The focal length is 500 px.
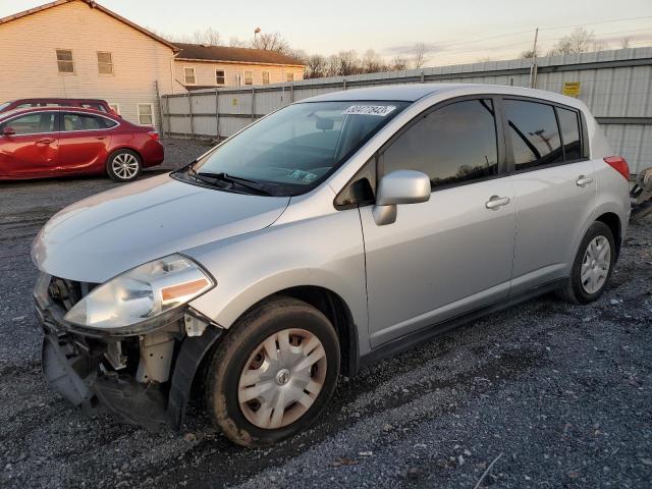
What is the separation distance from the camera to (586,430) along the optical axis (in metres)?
2.63

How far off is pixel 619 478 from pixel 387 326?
4.25 feet

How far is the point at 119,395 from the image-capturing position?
2.25 m

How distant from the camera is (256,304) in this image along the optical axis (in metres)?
2.36

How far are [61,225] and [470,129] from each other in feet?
8.36

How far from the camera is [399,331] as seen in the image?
297 cm

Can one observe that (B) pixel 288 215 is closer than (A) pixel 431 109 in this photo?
Yes

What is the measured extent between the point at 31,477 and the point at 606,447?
276 cm

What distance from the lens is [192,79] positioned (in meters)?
37.9

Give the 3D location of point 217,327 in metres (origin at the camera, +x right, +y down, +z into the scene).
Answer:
(-0.48, 0.36, 2.21)

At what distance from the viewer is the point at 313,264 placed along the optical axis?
97.1 inches

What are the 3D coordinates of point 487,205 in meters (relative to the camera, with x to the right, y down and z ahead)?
(1.03, -0.25, 3.21)

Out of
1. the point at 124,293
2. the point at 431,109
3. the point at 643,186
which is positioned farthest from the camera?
the point at 643,186

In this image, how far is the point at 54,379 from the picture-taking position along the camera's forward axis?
259 centimetres

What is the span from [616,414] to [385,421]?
4.20ft

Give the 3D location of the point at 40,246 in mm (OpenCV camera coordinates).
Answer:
(-1560, 8, 2750)

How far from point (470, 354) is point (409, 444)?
3.75 feet

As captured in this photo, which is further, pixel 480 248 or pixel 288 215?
pixel 480 248

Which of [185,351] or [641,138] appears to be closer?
[185,351]

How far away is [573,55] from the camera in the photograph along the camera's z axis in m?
8.64

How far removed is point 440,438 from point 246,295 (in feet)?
4.15

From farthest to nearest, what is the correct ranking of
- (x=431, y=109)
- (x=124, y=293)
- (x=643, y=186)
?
(x=643, y=186) → (x=431, y=109) → (x=124, y=293)

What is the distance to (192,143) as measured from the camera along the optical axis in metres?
22.7
